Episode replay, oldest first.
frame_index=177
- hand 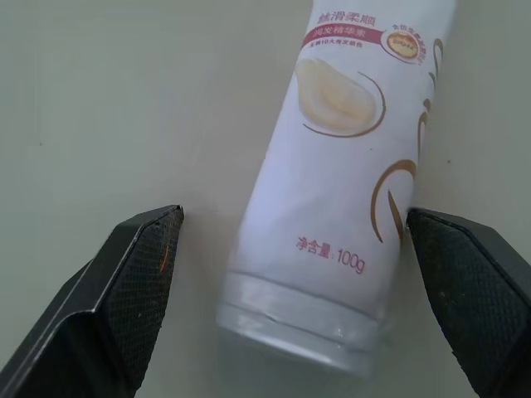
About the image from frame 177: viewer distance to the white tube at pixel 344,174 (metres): 0.083
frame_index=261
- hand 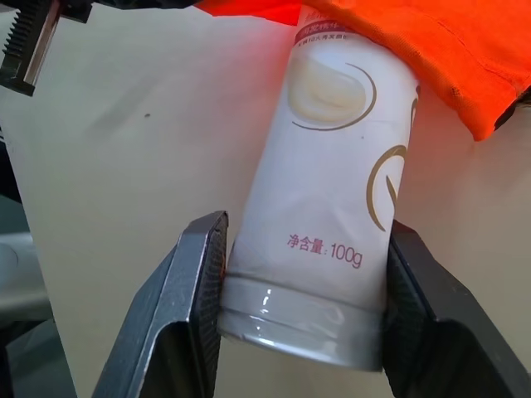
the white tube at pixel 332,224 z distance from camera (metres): 0.074
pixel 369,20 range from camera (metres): 0.093
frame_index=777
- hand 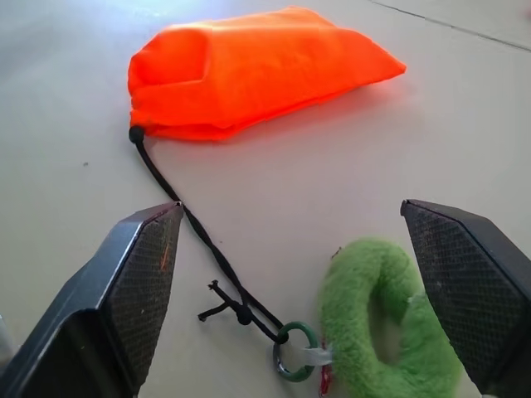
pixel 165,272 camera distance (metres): 0.085
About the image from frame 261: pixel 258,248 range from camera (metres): 0.076
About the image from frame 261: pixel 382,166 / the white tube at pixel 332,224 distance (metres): 0.020
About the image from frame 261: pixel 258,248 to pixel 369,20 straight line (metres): 0.071
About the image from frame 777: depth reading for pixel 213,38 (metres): 0.212
